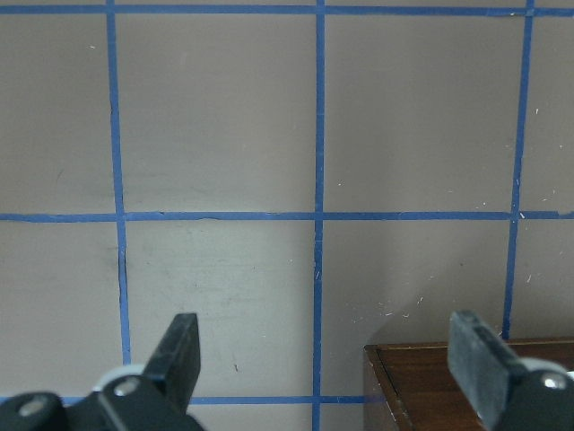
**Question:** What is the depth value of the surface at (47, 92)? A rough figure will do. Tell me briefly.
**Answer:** Estimated at 48 cm.

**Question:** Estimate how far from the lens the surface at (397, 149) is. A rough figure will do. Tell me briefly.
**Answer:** I'd estimate 50 cm.

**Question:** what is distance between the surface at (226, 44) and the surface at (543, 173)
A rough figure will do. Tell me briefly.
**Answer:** It's about 41 cm.

